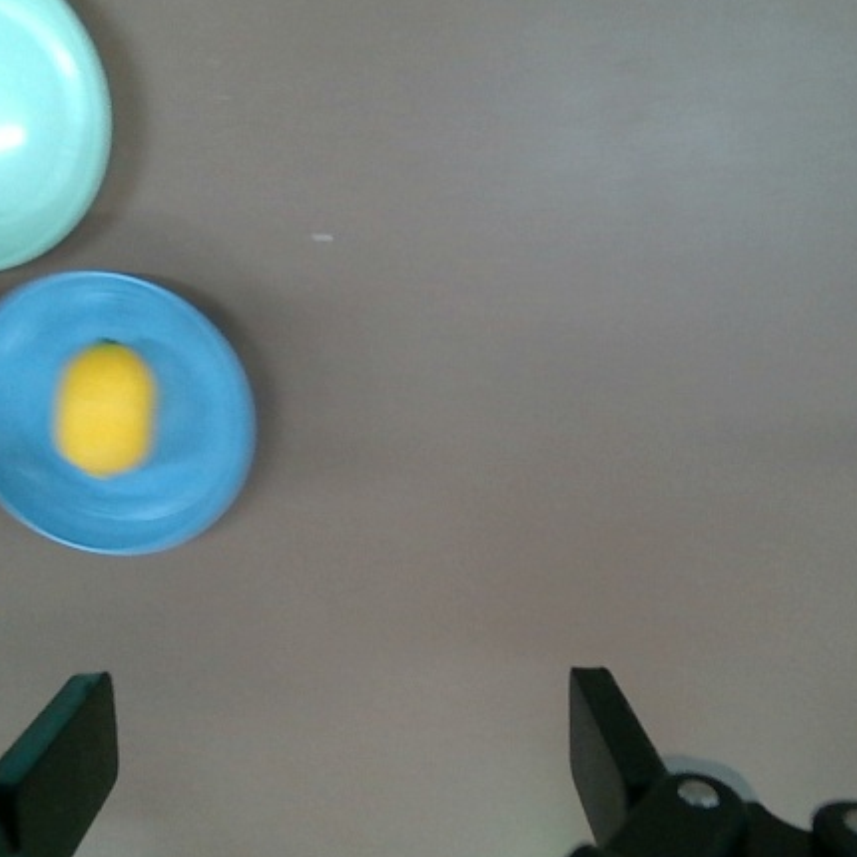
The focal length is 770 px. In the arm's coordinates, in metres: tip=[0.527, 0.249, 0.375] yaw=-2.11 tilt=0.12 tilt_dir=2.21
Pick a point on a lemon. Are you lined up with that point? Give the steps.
Lemon: at (106, 391)
Where the gripper would land: (397, 364)
Gap right in the picture ≈ -0.180 m
Gap up in the picture ≈ -0.004 m
Picture right, in the arm's axes = (cos(yaw), sin(yaw)) = (cos(-2.11), sin(-2.11)) = (-0.513, -0.858)
Picture up, in the arm's axes = (-sin(yaw), cos(yaw)) = (0.858, -0.513)
Move = gap right · picture right + gap up · picture up = -0.180 · (-0.513, -0.858) + (-0.004) · (0.858, -0.513) = (0.089, 0.156) m
Target = tip + move = (0.527, 0.249) + (0.089, 0.156) = (0.616, 0.405) m
Distance to move = √(0.089² + 0.156²) = 0.180 m
Lined up (within 0.02 m)? 0.180 ≥ 0.02, so no
